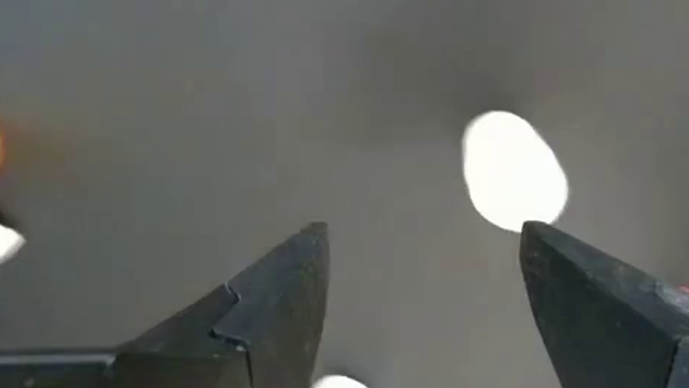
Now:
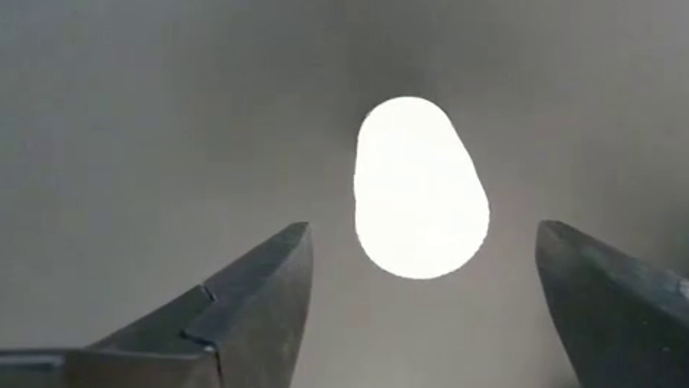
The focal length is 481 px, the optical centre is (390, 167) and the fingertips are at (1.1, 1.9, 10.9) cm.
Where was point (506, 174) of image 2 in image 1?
[585, 161]
